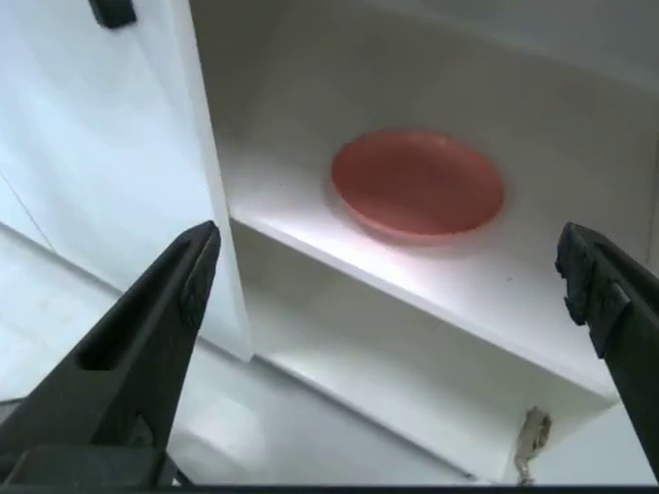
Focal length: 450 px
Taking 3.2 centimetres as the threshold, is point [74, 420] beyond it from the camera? yes
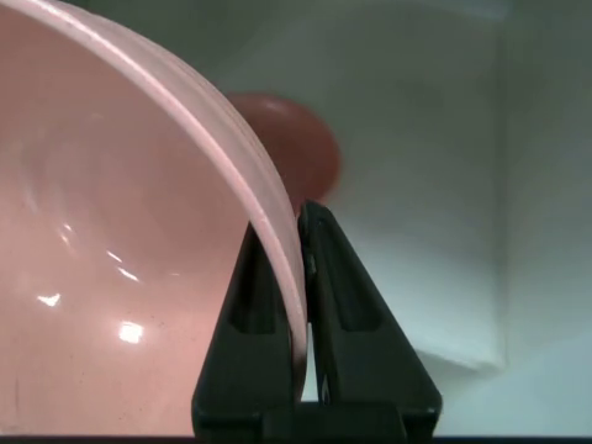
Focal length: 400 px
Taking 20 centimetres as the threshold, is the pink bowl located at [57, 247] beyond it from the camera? no
